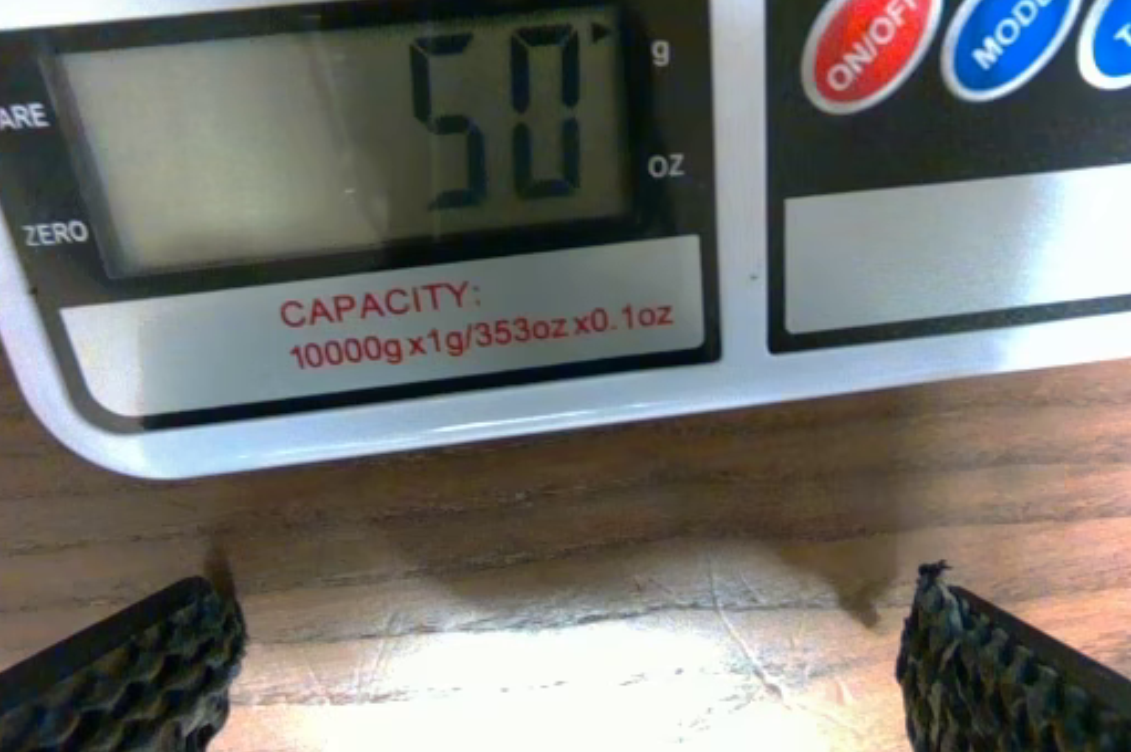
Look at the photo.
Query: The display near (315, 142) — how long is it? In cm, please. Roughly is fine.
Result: 5cm.
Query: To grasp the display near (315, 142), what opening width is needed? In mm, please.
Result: 20mm.
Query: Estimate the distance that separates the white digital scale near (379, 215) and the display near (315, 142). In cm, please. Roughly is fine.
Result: 1cm.
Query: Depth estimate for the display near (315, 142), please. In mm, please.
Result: 68mm.
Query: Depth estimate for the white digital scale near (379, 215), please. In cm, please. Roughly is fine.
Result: 7cm.
